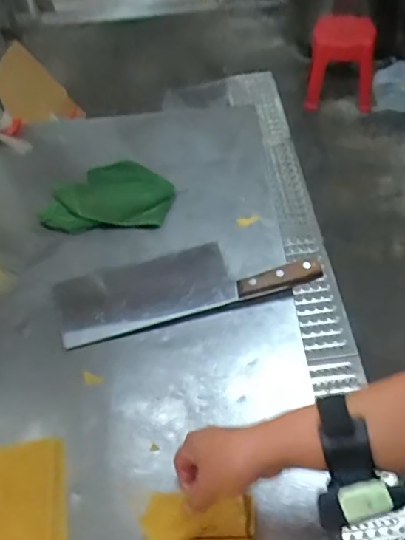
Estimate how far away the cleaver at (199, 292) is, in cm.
65.5
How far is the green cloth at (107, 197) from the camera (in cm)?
77.7
